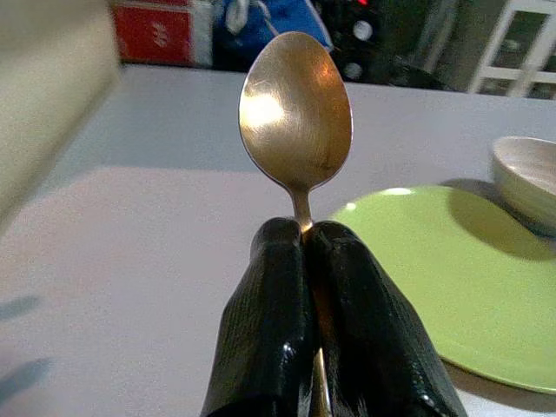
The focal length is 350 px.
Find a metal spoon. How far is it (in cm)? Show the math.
Pixel: (297, 112)
Edge pixels: (253, 160), (346, 95)
Size in the image = sqrt((346 - 253)^2 + (160 - 95)^2) = 113 px
Real size ≈ 4.2 cm
Depth = focal length * real size / size in the image = 350 * 4.2 / 113 = 13.0 cm
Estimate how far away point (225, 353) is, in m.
0.060
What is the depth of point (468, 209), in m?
0.354
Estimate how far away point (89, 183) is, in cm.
34.3
